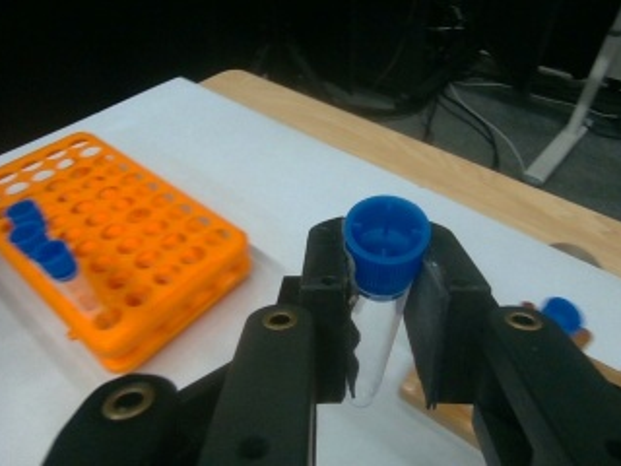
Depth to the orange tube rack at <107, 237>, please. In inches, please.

13.0 inches

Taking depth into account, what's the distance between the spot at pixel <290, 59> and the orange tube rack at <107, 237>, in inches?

55.3 inches

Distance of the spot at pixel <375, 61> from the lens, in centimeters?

151.8 centimeters

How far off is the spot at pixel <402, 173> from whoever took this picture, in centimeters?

46.8 centimeters

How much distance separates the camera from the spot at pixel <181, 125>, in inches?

20.5 inches

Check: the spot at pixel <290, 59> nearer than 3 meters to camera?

yes

